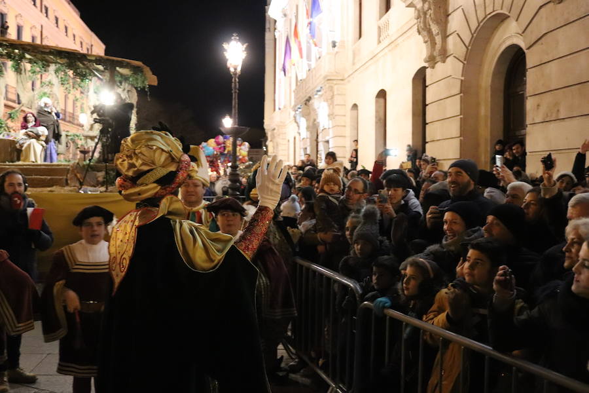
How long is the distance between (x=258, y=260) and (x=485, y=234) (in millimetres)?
1971

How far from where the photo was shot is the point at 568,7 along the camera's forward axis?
328 inches

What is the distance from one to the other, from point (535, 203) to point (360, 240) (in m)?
1.49

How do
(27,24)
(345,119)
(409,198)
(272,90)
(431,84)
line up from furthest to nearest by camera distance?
(272,90) → (27,24) → (345,119) → (431,84) → (409,198)

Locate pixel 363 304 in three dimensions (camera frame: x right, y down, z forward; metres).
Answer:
(0.51, 0.80, 3.98)

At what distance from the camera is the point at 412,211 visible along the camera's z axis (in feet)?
18.2

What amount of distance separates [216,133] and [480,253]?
7688 centimetres

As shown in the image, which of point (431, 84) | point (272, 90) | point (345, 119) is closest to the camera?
point (431, 84)

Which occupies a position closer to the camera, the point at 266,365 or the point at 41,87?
the point at 266,365

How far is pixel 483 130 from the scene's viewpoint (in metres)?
12.0

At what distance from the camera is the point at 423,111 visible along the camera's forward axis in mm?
15844

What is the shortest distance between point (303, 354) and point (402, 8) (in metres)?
13.4

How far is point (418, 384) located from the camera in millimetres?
3412

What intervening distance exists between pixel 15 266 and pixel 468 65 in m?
10.2

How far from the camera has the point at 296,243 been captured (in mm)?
5871

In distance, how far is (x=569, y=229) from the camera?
3.06 metres

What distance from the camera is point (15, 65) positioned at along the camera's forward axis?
1659 centimetres

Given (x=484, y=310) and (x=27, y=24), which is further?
(x=27, y=24)

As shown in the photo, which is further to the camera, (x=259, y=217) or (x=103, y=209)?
(x=103, y=209)

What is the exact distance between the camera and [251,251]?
8.92ft

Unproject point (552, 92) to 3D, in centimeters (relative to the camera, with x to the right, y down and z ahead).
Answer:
(424, -172, 883)

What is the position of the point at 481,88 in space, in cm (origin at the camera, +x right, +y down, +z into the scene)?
(420, -243, 1204)

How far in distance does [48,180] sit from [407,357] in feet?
39.6
